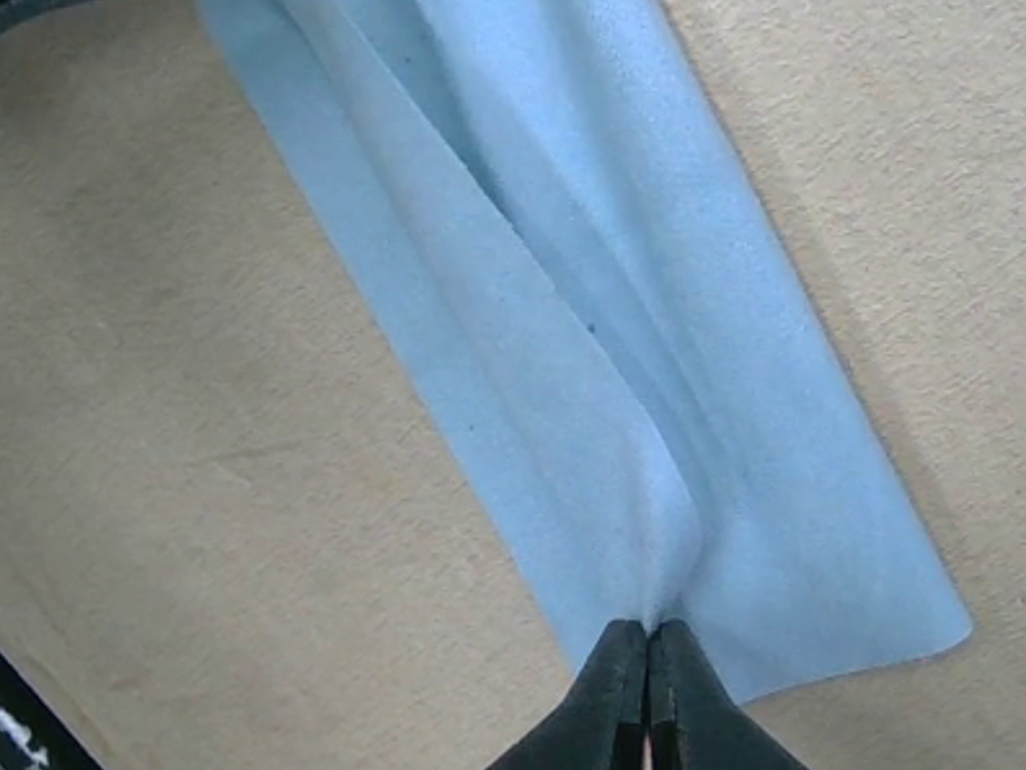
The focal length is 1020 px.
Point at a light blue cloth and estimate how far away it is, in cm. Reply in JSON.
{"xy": [463, 68], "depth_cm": 13.6}
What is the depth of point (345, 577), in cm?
16.5
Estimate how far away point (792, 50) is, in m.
0.13
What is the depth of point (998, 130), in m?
0.13
